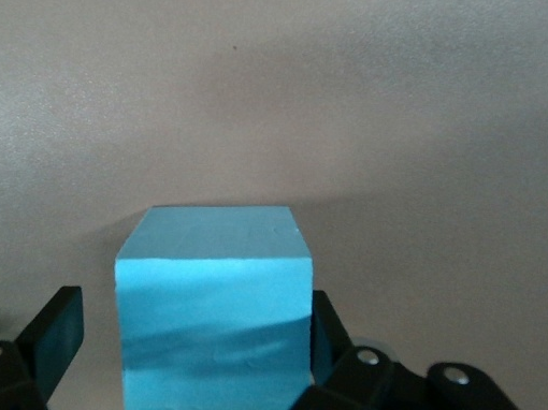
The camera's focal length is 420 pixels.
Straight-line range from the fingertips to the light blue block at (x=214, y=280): 44 mm.
